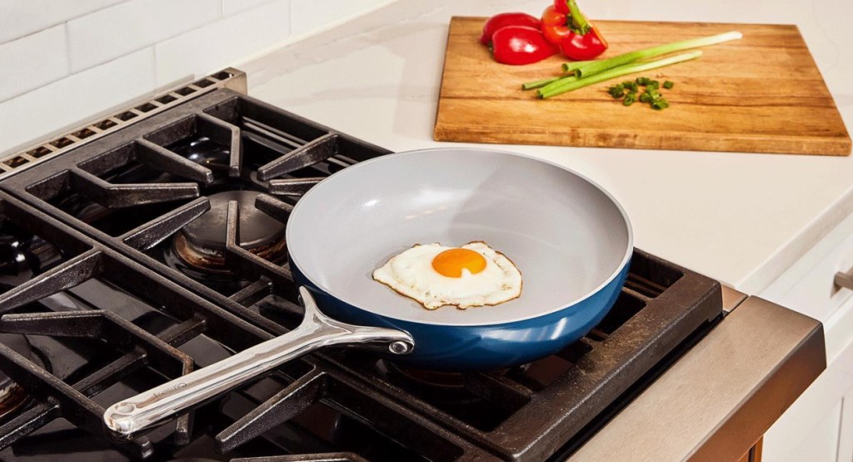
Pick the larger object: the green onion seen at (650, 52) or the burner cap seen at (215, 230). the green onion
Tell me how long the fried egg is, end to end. 0.11 m
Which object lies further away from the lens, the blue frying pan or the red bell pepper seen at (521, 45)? the red bell pepper
